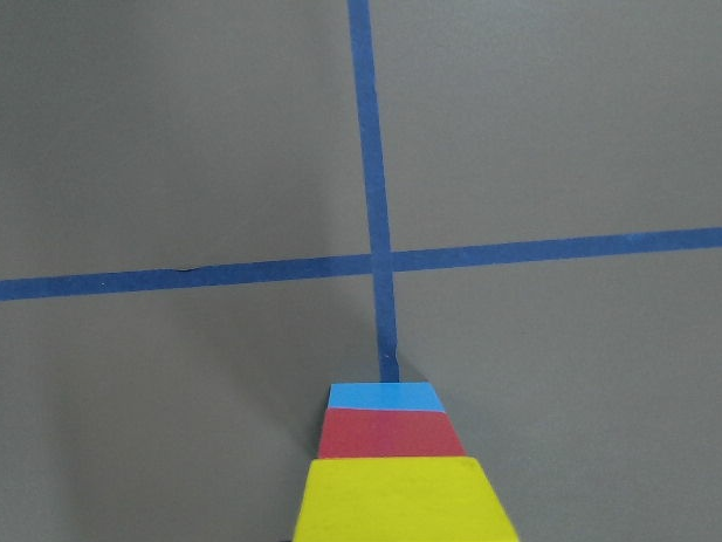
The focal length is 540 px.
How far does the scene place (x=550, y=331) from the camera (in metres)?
0.27

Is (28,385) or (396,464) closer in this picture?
(396,464)

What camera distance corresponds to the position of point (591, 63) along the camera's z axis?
0.869 feet

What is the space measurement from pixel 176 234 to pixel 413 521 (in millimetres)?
185

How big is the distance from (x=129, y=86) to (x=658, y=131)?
0.26 metres

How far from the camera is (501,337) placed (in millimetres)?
273

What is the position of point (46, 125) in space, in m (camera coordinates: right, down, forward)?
(-0.152, -0.070, 0.263)

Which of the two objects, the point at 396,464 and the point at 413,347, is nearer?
the point at 396,464

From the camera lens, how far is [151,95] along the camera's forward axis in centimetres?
26.3

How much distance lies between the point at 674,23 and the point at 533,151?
92 millimetres

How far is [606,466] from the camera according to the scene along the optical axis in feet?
0.91

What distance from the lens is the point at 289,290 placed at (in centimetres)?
27.0

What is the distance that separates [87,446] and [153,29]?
0.21m

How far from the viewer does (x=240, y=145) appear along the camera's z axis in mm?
265

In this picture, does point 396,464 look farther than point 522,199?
No

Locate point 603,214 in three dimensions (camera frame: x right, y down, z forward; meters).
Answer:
(0.120, -0.028, 0.270)

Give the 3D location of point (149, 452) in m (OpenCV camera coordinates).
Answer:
(-0.107, 0.092, 0.275)

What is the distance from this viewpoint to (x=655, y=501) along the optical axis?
280 millimetres

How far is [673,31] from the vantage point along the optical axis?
264mm

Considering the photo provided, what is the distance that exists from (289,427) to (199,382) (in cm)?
5.1

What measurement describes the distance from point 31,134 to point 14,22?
53 mm
